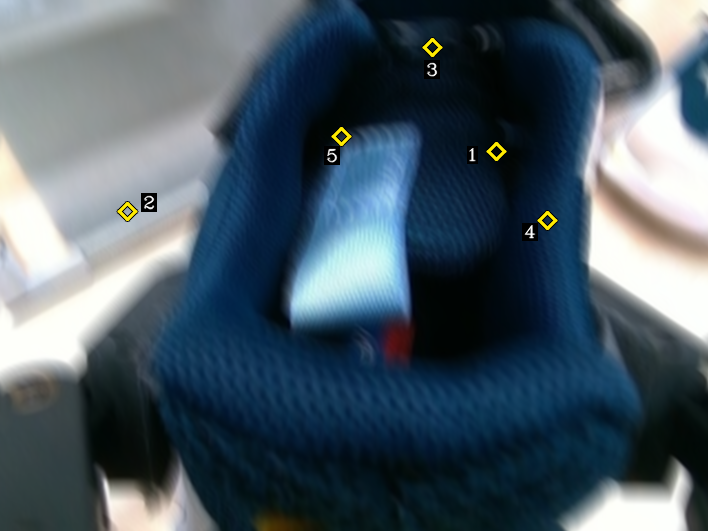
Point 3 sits 80mm from the camera.
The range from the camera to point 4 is 69mm.
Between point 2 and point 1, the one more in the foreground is point 1.
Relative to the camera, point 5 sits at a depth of 82mm.
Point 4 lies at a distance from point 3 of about 35mm.
